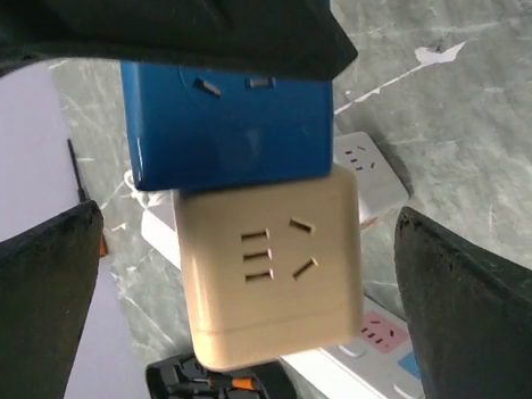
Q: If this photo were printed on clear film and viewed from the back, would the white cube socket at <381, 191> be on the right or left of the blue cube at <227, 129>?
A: left
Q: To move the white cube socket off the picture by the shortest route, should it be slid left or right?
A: right
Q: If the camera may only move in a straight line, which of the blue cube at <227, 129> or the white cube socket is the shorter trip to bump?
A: the blue cube
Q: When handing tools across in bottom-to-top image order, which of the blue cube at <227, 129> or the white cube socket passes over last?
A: the blue cube
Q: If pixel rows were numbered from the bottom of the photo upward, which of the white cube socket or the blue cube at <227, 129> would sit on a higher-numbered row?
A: the blue cube
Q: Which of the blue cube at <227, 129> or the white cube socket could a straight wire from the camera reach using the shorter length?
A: the blue cube
